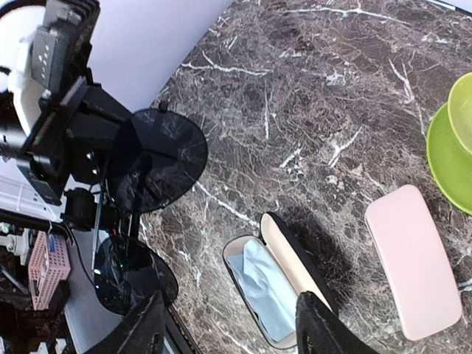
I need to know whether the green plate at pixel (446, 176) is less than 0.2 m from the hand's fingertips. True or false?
False.

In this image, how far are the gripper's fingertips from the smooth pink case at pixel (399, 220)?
About 0.220 m.

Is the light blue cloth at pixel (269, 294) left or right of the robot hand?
Right.

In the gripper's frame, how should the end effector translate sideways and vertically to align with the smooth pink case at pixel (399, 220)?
Right: 0.178 m / down: 0.049 m.

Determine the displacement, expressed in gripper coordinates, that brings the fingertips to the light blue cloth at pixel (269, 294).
Right: 0.050 m / down: 0.171 m / forward: 0.139 m.

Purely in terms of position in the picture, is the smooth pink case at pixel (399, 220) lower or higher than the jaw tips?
Higher.

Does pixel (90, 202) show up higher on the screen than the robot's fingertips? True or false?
True.

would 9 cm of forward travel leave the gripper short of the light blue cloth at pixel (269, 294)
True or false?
True.

